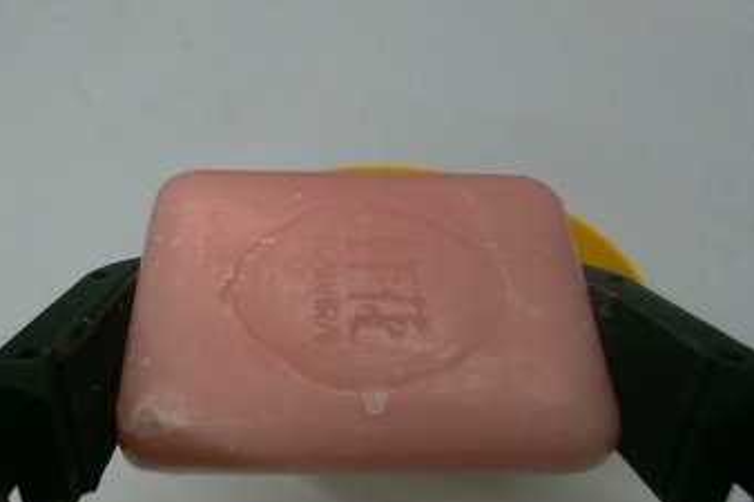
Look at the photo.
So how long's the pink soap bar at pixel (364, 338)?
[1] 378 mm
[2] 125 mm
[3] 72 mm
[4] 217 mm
[3]
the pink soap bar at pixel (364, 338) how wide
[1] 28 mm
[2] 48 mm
[2]
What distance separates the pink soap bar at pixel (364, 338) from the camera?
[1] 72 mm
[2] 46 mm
[1]
